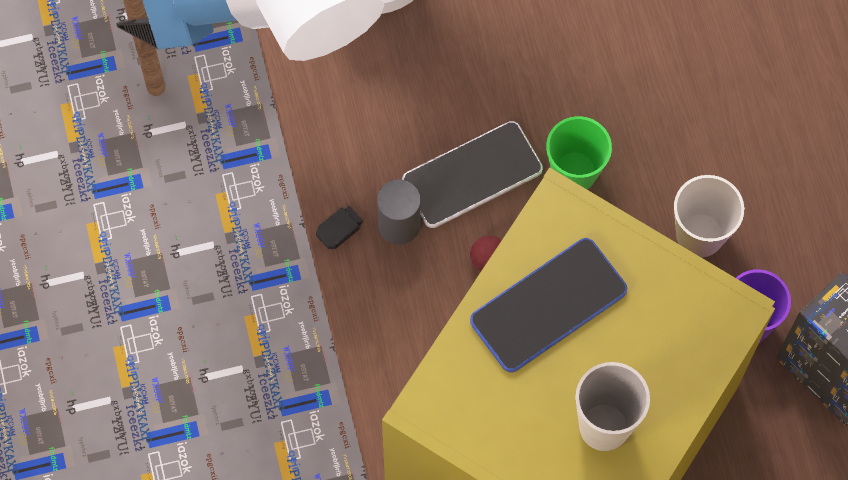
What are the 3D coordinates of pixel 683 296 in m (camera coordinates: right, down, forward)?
(0.242, 0.053, 2.312)

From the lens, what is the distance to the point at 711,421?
7.955 ft

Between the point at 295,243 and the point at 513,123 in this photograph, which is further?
the point at 295,243

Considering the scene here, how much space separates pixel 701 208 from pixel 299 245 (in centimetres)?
109.0

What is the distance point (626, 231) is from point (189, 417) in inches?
52.21

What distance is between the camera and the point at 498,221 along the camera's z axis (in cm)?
263.6

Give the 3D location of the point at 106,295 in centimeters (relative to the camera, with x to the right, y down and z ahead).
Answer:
(-45.8, 8.0, 358.0)

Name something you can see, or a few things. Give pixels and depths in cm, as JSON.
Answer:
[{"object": "phone", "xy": [474, 173], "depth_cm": 264.5}]

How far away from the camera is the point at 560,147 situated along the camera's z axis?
2.634 metres

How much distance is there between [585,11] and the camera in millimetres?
2714

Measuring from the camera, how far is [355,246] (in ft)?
8.618

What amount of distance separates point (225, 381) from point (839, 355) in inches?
51.61

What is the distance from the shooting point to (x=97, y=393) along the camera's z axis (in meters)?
3.533

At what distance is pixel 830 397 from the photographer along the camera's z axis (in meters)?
2.540

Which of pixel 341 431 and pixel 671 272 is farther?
pixel 341 431

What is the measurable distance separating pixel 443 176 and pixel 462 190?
0.026m

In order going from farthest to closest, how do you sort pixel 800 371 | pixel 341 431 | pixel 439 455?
1. pixel 341 431
2. pixel 800 371
3. pixel 439 455

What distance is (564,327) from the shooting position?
229.4cm
